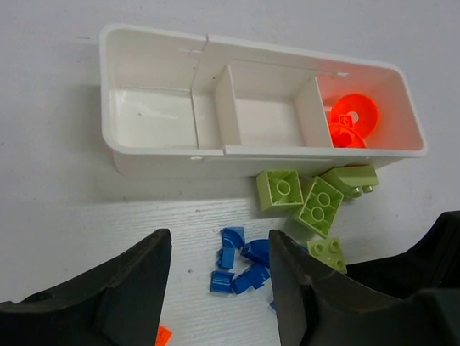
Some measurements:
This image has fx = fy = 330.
[request] I need to know which of the lime green brick at (355, 180) and the square green lego at (279, 187) is closer to the gripper fingertips. Answer in a sentence.
[reply] Pretty sure it's the square green lego.
